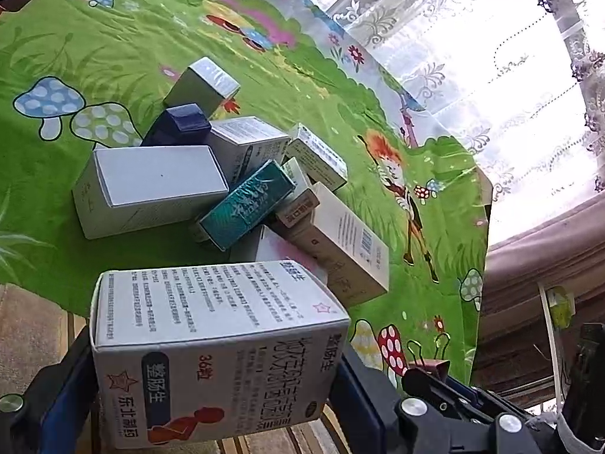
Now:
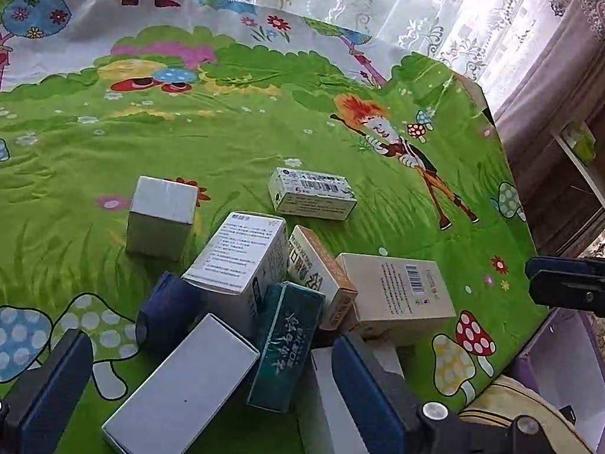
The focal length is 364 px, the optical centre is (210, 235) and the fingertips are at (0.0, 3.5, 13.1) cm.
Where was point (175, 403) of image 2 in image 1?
[154, 172]
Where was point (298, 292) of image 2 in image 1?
[278, 171]
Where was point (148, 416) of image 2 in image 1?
[131, 167]
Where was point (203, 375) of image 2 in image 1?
[183, 172]
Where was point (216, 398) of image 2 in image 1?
[184, 190]
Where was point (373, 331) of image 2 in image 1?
[317, 248]
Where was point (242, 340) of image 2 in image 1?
[221, 176]
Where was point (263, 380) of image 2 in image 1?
[219, 213]
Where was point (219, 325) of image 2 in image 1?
[210, 156]
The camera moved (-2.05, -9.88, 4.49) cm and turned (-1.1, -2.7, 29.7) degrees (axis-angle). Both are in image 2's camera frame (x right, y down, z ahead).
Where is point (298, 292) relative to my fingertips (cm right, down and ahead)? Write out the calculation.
In image 1: (278, 171)
Lens distortion: small
With the camera's turn undone = (278, 171) rotated by (1.1, 2.7, -29.7) degrees = (252, 134)
Parallax in y = 134 - 292 = -158 px
Pixels from centre = 134 - 235 = -101 px
Depth = (focal length * move down - pixels from centre * move ahead) / parallax = (364 * (-9.88) - (-101) * 4.49) / (-158) = (-3596.32 - (-453.49)) / (-158) = -3142.83 / (-158) = 19.9 cm
Right of the camera ~ 5.0 cm
Down from the camera ~ 3.2 cm
Offset = (right, down, depth) - fingertips = (5.0, 3.2, 19.9) - (0.0, 3.5, 13.1) = (5.0, -0.3, 6.8) cm
Between the fingers? no
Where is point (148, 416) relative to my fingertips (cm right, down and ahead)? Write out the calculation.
In image 1: (131, 167)
Lens distortion: too large to triangulate
Estimated depth ~ 14.9 cm
Right of the camera ~ -2.8 cm
Down from the camera ~ 8.2 cm
Offset = (right, down, depth) - fingertips = (-2.8, 8.2, 14.9) - (0.0, 3.5, 13.1) = (-2.8, 4.7, 1.8) cm
Between the fingers? no
